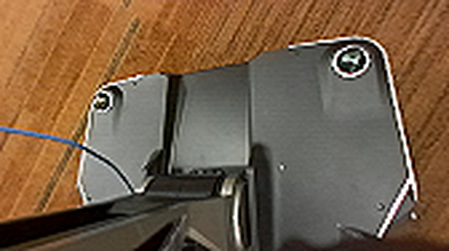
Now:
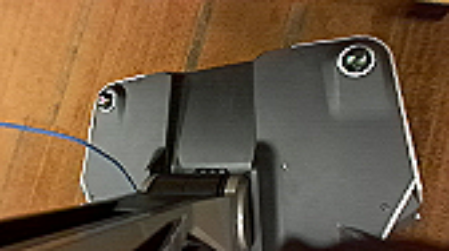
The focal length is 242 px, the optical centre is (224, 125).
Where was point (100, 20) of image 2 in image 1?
out of view
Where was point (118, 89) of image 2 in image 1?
on the gripper
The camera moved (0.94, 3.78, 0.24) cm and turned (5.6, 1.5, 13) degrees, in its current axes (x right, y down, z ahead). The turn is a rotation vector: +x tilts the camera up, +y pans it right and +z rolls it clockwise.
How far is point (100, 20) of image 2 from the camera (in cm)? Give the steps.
Same point in image 1: out of view, so can't triangulate
Estimated depth ≈ 103.5 cm
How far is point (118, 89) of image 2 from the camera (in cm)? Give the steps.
Same point in image 1: it moves with the camera, so can't triangulate
Estimated depth ≈ 59.1 cm
